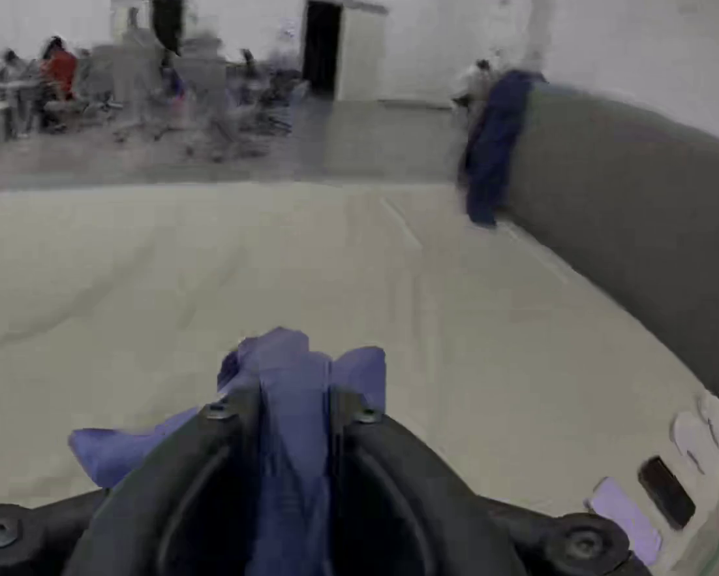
What is the depth value of the point at column 264, row 240? Roughly is fine. Spell it out.
Ninety-six centimetres.
Which of the point at column 602, row 262 and the point at column 434, row 140 is the camera farther from?
The point at column 434, row 140.
How far away does the point at column 80, row 326 sit from the point where this was shot? Roughly is fine. Spell it out.
Fifty-eight centimetres.
